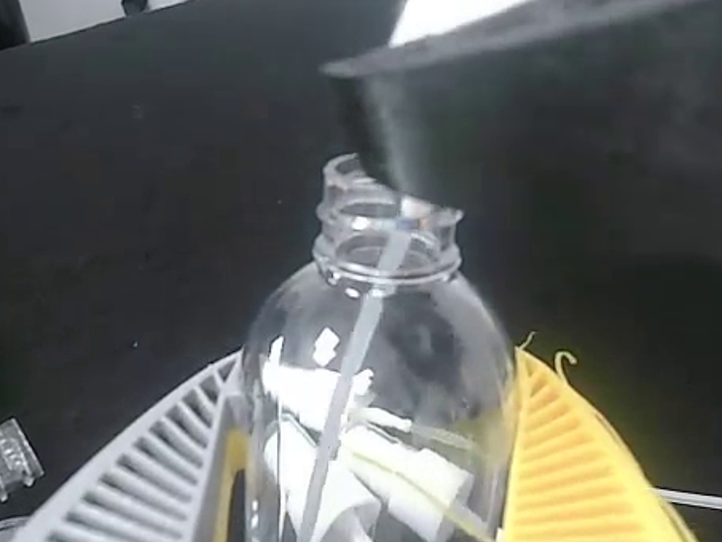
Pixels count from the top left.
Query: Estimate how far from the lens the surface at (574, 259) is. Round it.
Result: The camera sees the surface at (574, 259) at a depth of 31 cm.
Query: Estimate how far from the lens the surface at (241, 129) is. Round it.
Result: The camera sees the surface at (241, 129) at a depth of 39 cm.
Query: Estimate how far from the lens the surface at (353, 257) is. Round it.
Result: The camera sees the surface at (353, 257) at a depth of 10 cm.
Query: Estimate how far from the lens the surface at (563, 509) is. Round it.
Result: The camera sees the surface at (563, 509) at a depth of 9 cm.
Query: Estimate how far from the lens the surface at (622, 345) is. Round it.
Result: The camera sees the surface at (622, 345) at a depth of 27 cm.
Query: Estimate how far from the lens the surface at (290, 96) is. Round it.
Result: The camera sees the surface at (290, 96) at a depth of 41 cm.
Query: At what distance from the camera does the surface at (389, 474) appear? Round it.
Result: Measured from the camera, the surface at (389, 474) is 10 cm away.
